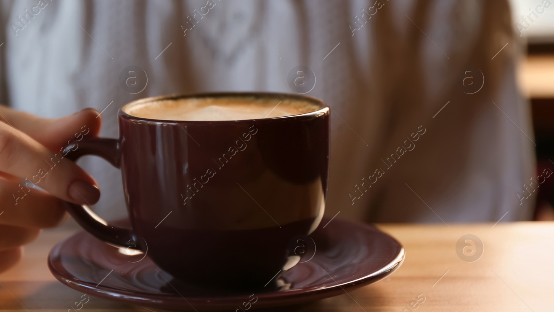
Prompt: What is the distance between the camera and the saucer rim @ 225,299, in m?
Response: 0.342 m, roughly.

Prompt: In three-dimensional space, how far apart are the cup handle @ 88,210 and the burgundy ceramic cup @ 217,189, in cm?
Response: Best guess: 8.0 cm.

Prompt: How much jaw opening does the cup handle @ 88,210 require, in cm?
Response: Probably around 3.1 cm.

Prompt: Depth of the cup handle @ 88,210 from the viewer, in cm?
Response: The depth is 40.8 cm.

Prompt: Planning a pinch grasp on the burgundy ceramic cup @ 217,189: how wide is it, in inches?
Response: The burgundy ceramic cup @ 217,189: about 3.3 in.

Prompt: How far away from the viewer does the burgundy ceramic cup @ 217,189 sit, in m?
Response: 0.359 m, roughly.

